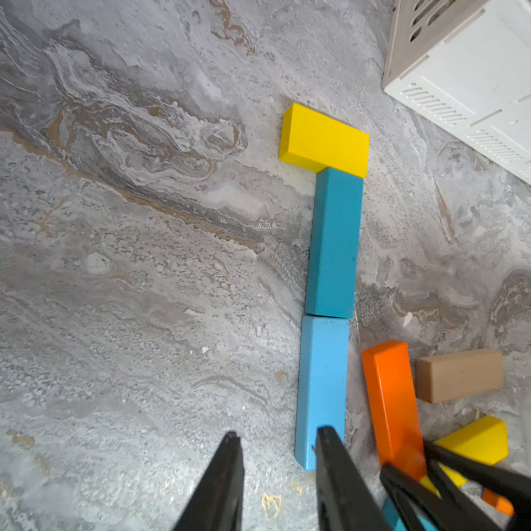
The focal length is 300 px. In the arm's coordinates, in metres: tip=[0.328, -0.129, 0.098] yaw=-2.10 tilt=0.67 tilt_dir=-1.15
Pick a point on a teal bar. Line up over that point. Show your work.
Teal bar: at (336, 244)
Spot straight below the gripper: (217, 374)
Gap right in the picture ~ 0.071 m
Gap up in the picture ~ 0.072 m
Picture right, in the arm's axes = (cos(yaw), sin(yaw)) = (cos(-2.10), sin(-2.10)) = (-0.505, -0.863)
Picture up, in the arm's axes = (-sin(yaw), cos(yaw)) = (0.863, -0.505)
Move = gap right * picture right + gap up * picture up = 0.071 * (-0.505, -0.863) + 0.072 * (0.863, -0.505) = (0.026, -0.098) m
Target = tip + move = (0.328, -0.129) + (0.026, -0.098) = (0.354, -0.227) m
Distance to move = sqrt(0.026**2 + (-0.098)**2) = 0.101 m
Lined up already (within 0.02 m)? 0.101 >= 0.02, so no
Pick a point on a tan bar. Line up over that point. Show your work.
Tan bar: at (458, 375)
Spot straight below the gripper: (217, 374)
Gap right in the picture ~ 0.187 m
Gap up in the picture ~ -0.018 m
Picture right, in the arm's axes = (cos(yaw), sin(yaw)) = (cos(-2.10), sin(-2.10)) = (-0.505, -0.863)
Picture up, in the arm's axes = (-sin(yaw), cos(yaw)) = (0.863, -0.505)
Move = gap right * picture right + gap up * picture up = 0.187 * (-0.505, -0.863) + (-0.018) * (0.863, -0.505) = (-0.110, -0.152) m
Target = tip + move = (0.328, -0.129) + (-0.110, -0.152) = (0.218, -0.281) m
Distance to move = sqrt((-0.110)**2 + (-0.152)**2) = 0.188 m
Lined up already (within 0.02 m)? 0.188 >= 0.02, so no
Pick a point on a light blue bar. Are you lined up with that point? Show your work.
Light blue bar: at (321, 381)
Spot straight below the gripper: (217, 374)
Gap right in the picture ~ 0.061 m
Gap up in the picture ~ -0.009 m
Picture right, in the arm's axes = (cos(yaw), sin(yaw)) = (cos(-2.10), sin(-2.10)) = (-0.505, -0.863)
Picture up, in the arm's axes = (-sin(yaw), cos(yaw)) = (0.863, -0.505)
Move = gap right * picture right + gap up * picture up = 0.061 * (-0.505, -0.863) + (-0.009) * (0.863, -0.505) = (-0.039, -0.048) m
Target = tip + move = (0.328, -0.129) + (-0.039, -0.048) = (0.289, -0.177) m
Distance to move = sqrt((-0.039)**2 + (-0.048)**2) = 0.062 m
Lined up (within 0.02 m)? 0.062 >= 0.02, so no
